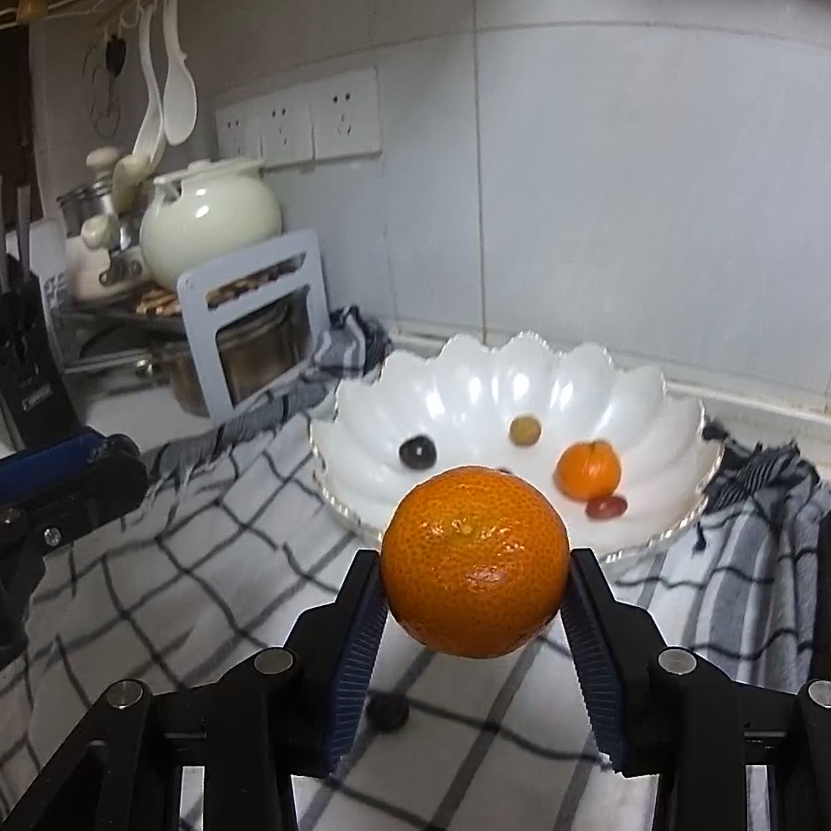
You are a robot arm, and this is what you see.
Query: How wide do my fingers need to spread to hold the mandarin at pixel 472,548? Use a full sentence.
Result: A gripper closing on the mandarin at pixel 472,548 needs an opening of about 4.1 centimeters.
Query: The mandarin at pixel 472,548 and the white scalloped bowl at pixel 463,395: distance? Use a full sentence.
Result: The vector from the mandarin at pixel 472,548 to the white scalloped bowl at pixel 463,395 has a length of 36.1 centimeters.
Query: Camera-wise, the mandarin at pixel 472,548 or the white scalloped bowl, which is closer? Use a full sentence.
Result: In the comparison between the mandarin at pixel 472,548 and the white scalloped bowl, the closer to the camera is the mandarin.
